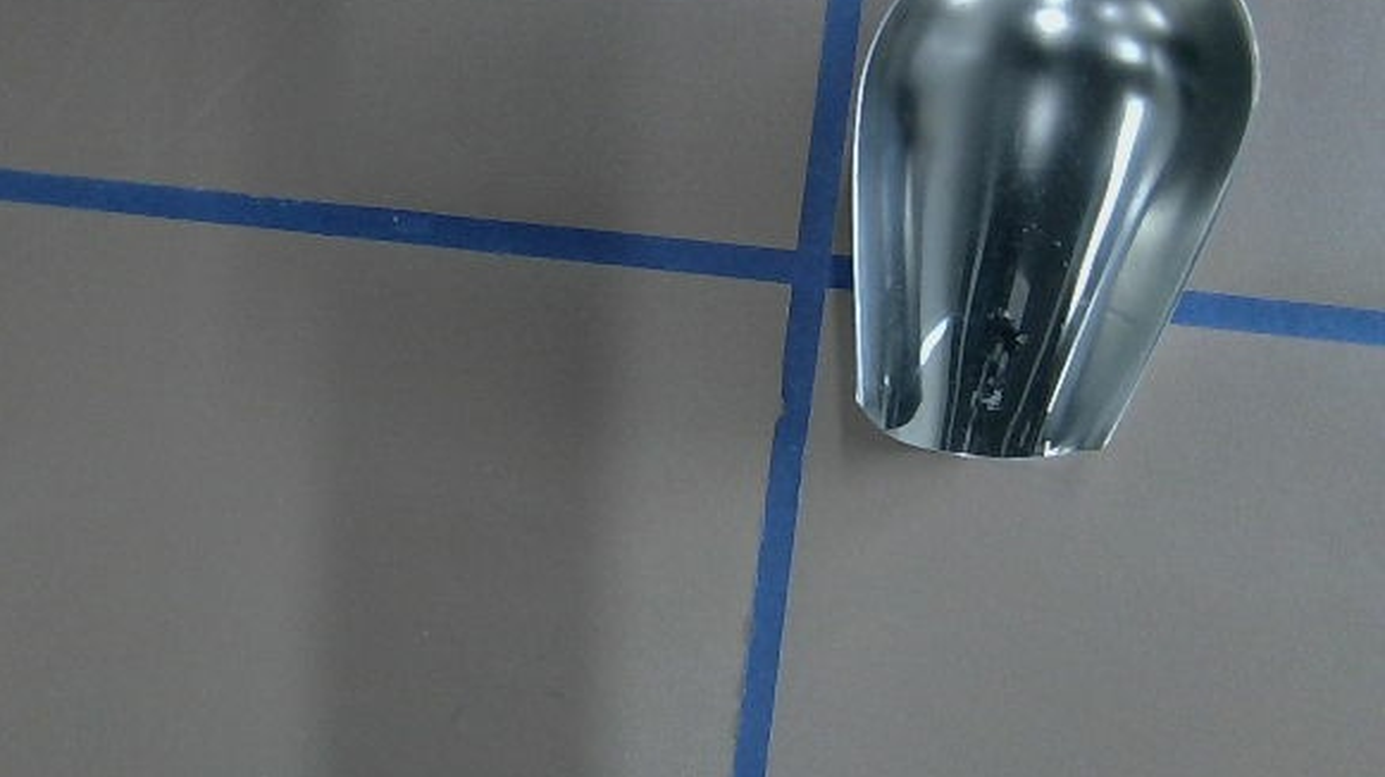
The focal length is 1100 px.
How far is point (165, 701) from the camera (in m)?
0.354
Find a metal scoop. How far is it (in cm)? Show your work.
Position in the image: (1040, 172)
Edges: (865, 65), (1226, 186)
Size in the image = sqrt((1226 - 865)^2 + (186 - 65)^2) = 381 px
Physical size: about 9.8 cm
Distance from the camera = focal length * physical size / size in the image = 1100 * 9.8 / 381 = 28.3 cm
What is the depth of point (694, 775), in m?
0.341
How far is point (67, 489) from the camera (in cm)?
35.2
